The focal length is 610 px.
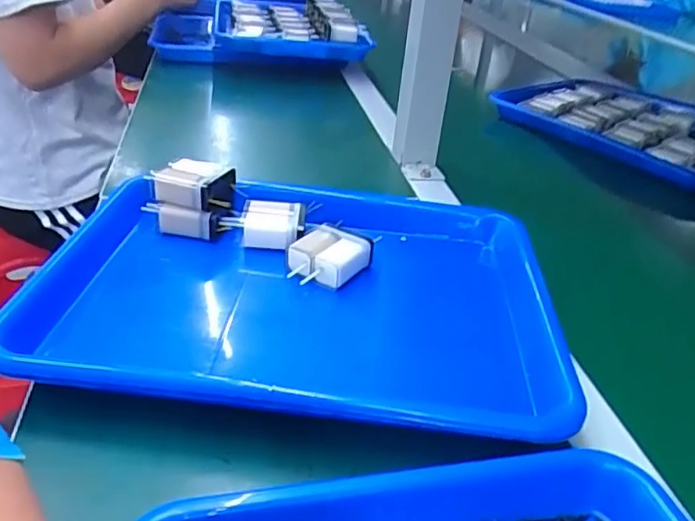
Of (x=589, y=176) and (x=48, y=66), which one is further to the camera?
(x=48, y=66)

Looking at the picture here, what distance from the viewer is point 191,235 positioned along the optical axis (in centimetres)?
48.1

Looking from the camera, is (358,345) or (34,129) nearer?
(358,345)

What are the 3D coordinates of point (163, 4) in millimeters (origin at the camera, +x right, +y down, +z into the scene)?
(-313, -436, 1039)

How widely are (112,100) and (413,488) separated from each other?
3.040 feet

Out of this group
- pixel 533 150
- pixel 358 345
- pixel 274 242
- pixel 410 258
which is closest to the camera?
pixel 274 242

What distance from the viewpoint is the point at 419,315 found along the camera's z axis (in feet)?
1.840

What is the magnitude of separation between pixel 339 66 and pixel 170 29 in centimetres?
37.3

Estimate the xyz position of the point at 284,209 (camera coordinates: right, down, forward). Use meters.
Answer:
(-0.051, -0.041, 0.494)

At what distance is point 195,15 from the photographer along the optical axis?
1090 millimetres

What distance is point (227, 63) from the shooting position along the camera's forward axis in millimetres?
961

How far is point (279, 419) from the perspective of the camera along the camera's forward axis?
34.1cm

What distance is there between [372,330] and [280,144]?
0.483 metres

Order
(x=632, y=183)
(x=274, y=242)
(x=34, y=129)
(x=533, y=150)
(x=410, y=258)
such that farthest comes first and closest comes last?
1. (x=34, y=129)
2. (x=533, y=150)
3. (x=632, y=183)
4. (x=410, y=258)
5. (x=274, y=242)

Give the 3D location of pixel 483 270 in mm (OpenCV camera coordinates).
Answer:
(117, 9, 526)

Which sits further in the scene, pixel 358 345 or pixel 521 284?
pixel 358 345

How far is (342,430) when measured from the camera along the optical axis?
33.6cm

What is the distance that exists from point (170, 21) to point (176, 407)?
94.3 centimetres

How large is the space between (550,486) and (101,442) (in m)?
0.228

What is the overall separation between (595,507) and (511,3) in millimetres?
2463

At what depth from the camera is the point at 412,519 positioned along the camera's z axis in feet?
0.922

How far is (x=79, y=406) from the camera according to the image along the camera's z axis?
33.5 cm

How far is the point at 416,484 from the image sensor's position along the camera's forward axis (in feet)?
0.914
